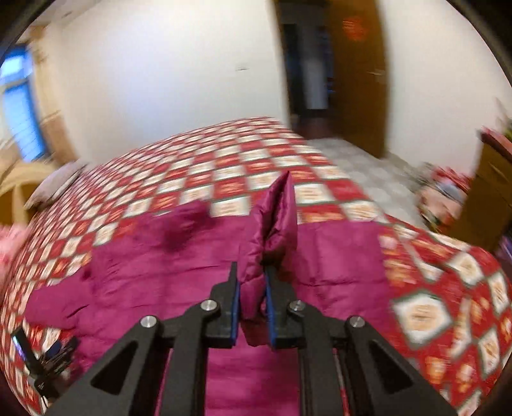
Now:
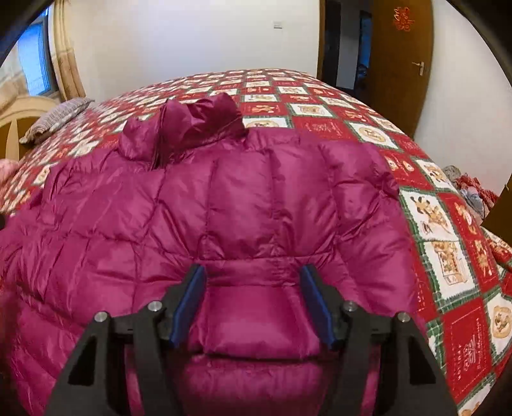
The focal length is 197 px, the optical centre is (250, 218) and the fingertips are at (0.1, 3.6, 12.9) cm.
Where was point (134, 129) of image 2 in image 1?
[148, 224]
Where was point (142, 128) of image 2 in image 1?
[154, 224]
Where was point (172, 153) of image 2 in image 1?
[178, 243]
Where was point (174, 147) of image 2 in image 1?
[179, 240]
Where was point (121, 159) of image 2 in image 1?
[145, 246]
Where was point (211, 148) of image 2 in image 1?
[199, 239]
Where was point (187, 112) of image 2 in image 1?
[181, 220]
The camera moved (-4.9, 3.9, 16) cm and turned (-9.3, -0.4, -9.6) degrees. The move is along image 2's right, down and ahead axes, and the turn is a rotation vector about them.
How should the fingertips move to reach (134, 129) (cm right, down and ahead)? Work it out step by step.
In image 1: (148, 224)
Lens distortion: too large to triangulate
Depth: about 21.8 cm
Right of the camera: about -16.1 cm
Down from the camera: about -12.5 cm
Offset = (right, down, depth) - fingertips = (-16.1, -12.5, 21.8) - (0.1, 3.6, 12.9) = (-16.2, -16.1, 8.9) cm
Would closing now pinch that exact spot? no
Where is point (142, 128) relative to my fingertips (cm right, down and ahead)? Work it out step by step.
In image 1: (154, 224)
Lens distortion: too large to triangulate
Depth: about 21.5 cm
Right of the camera: about -14.5 cm
Down from the camera: about -12.1 cm
Offset = (right, down, depth) - fingertips = (-14.5, -12.1, 21.5) - (0.1, 3.6, 12.9) = (-14.6, -15.7, 8.6) cm
Would closing now pinch that exact spot? no
